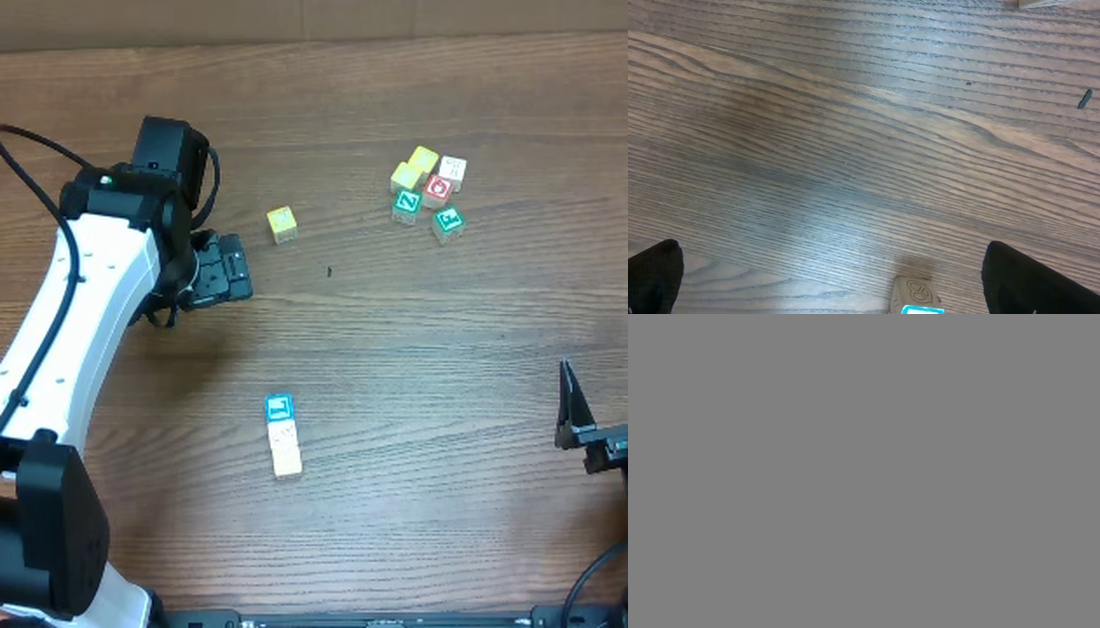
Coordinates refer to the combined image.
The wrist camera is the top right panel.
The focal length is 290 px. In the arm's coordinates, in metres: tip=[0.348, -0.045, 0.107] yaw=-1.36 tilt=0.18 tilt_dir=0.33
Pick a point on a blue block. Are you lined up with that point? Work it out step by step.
Blue block: pixel (921, 300)
Going straight down, the gripper lands at: (831, 157)
Gap right in the picture ≈ 0.070 m
Gap up in the picture ≈ -0.107 m
Picture right, in the arm's axes = (cos(yaw), sin(yaw)) = (cos(-1.36), sin(-1.36)) = (0.209, -0.978)
Picture up, in the arm's axes = (-sin(yaw), cos(yaw)) = (0.978, 0.209)
Move = gap right × picture right + gap up × picture up = 0.070 × (0.209, -0.978) + (-0.107) × (0.978, 0.209) = (-0.090, -0.091) m
New position = tip + move = (0.348, -0.045) + (-0.090, -0.091) = (0.258, -0.136) m
Length of the move = √((-0.090)² + (-0.091)²) = 0.128 m
Lined up (within 0.02 m)? 0.128 ≥ 0.02, so no
